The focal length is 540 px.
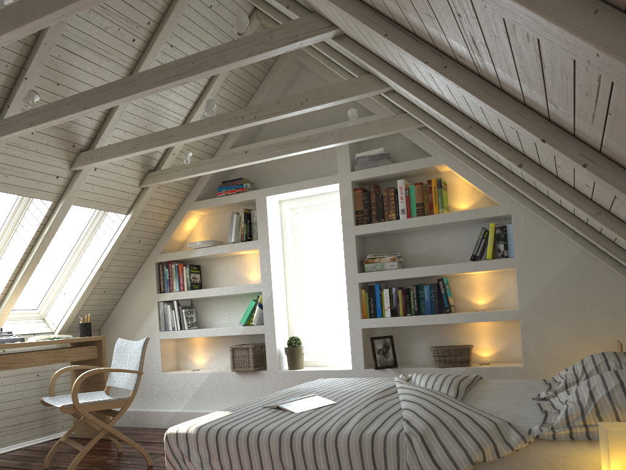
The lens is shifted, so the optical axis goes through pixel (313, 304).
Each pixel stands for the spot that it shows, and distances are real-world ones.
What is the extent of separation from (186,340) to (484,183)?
2763 mm

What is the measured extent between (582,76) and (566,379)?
1755 mm

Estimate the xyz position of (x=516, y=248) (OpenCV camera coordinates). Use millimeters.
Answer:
(1254, -345, 3306)

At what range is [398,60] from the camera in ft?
5.63

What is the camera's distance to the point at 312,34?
77.8 inches

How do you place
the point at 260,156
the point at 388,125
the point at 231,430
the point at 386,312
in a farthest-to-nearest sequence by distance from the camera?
the point at 386,312, the point at 260,156, the point at 388,125, the point at 231,430

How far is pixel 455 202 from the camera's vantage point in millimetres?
3664

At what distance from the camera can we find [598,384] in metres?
1.72

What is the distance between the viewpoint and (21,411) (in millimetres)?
4125

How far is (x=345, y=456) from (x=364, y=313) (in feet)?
6.75

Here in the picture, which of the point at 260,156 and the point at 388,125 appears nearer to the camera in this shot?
the point at 388,125

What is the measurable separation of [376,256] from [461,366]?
36.4 inches

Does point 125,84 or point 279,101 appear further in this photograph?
point 279,101

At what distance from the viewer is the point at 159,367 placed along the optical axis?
4564 millimetres

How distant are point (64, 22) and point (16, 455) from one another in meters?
2.89

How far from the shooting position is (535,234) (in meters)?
3.26

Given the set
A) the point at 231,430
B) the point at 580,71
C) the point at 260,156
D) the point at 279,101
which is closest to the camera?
the point at 580,71

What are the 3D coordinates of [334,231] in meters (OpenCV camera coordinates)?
(0.17, -0.58, 4.23)

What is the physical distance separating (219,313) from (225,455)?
2.61m

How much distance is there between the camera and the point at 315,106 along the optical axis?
264cm

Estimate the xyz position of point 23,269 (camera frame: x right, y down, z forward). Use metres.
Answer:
(-1.98, -0.24, 3.67)

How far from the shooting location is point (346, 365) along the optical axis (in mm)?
4033
